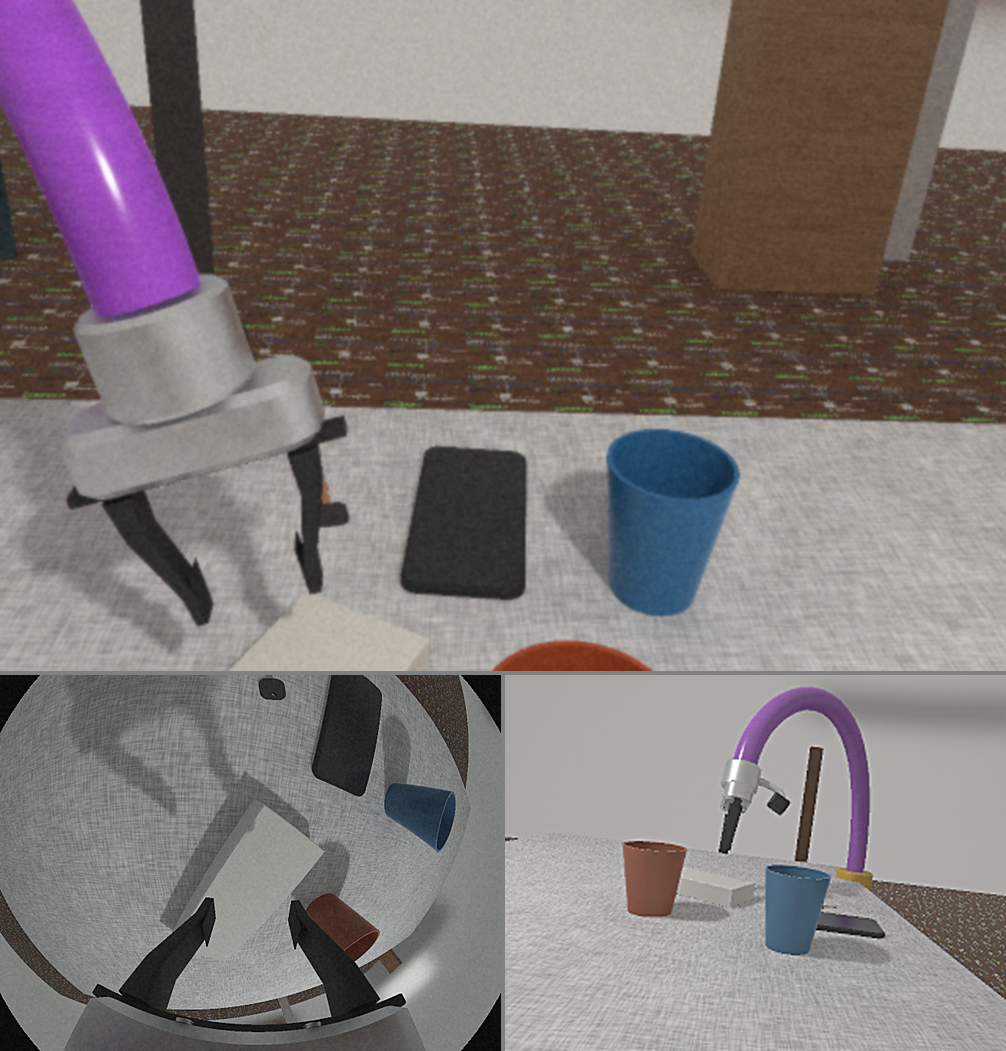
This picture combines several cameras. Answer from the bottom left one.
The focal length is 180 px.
Q: Which is the far one, the key seen at <271, 687> or the cup seen at <343, 925>?
A: the cup
Q: What's the z-distance of the phone seen at <348, 733> from the camera?
A: 12.4 cm
Q: Please tell me the depth of the spot at pixel <177, 999> as seen from the camera.
A: 32.8 cm
Q: So which is further, the spot at pixel <201, 984> or the box seen at <251, 878>?
A: the spot at pixel <201, 984>
